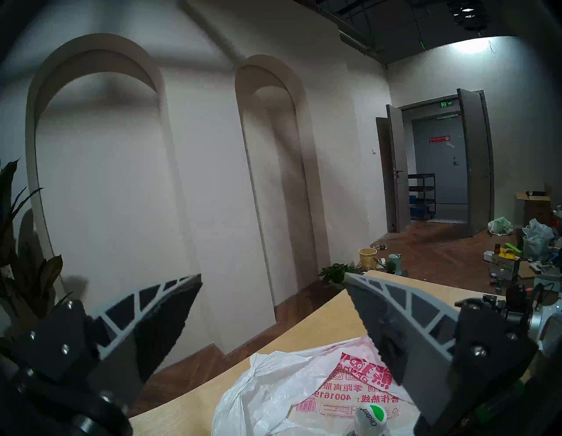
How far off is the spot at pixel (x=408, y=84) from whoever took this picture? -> about 140.5 inches
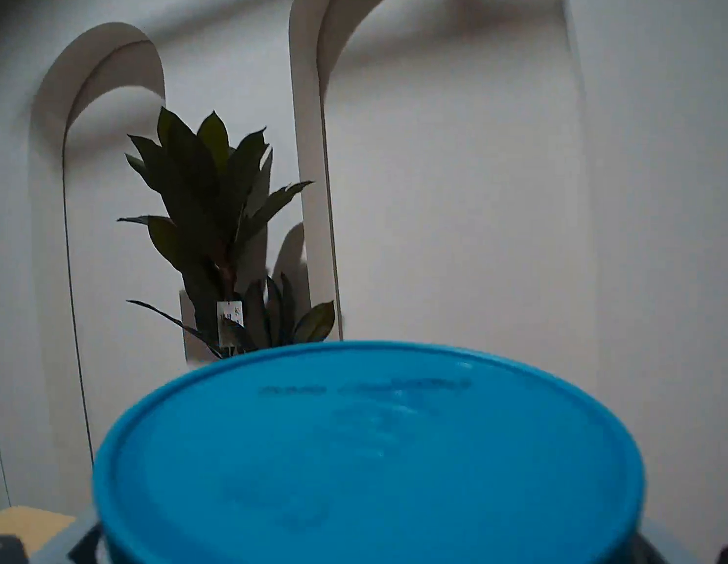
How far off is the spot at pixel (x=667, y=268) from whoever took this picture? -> about 42.9 inches
